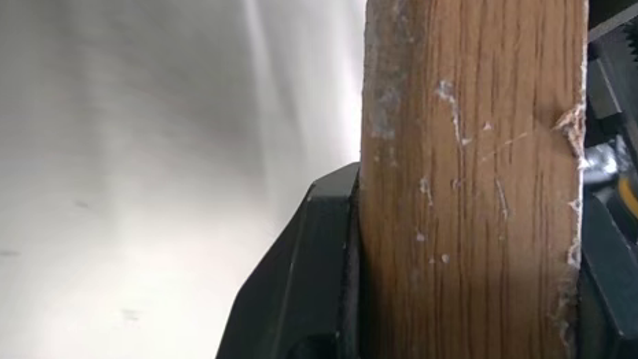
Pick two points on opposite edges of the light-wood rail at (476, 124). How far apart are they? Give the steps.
True span: about 2.7 cm
Endpoints: (363, 121), (584, 128)
Span in pixels = sqrt((584 - 363)^2 + (128 - 121)^2) = 221 px
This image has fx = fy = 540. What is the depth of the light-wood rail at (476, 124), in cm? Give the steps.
Depth = focal length * true span / span in pixels = 540 * 2.7 / 221 = 6.6 cm
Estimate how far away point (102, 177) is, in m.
0.136
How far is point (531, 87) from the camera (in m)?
0.064
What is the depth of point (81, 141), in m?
0.133
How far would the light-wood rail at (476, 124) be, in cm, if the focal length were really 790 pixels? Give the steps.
Depth = focal length * true span / span in pixels = 790 * 2.7 / 221 = 9.7 cm
